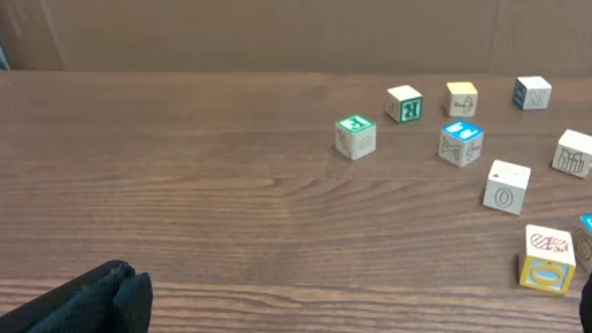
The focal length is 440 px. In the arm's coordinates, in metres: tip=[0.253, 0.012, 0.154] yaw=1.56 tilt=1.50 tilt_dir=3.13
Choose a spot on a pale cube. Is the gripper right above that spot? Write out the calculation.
Pale cube: at (545, 258)
Spot straight below the gripper: below the image
Error right in the image ≈ 0.127 m
Error up in the image ≈ 0.135 m
Image right, in the arm's axes = (cos(yaw), sin(yaw)) = (cos(1.56), sin(1.56)) = (0.011, 1.000)
Image up, in the arm's axes = (-sin(yaw), cos(yaw)) = (-1.000, 0.011)
Move = error right · image right + error up · image up = 0.127 · (0.011, 1.000) + 0.135 · (-1.000, 0.011) = (-0.134, 0.128) m
Target = tip + move = (0.253, 0.012) + (-0.134, 0.128) = (0.119, 0.140) m
Distance to move = √((-0.134)² + 0.128²) = 0.185 m
Lined up (within 0.02 m)? 0.185 ≥ 0.02, so no
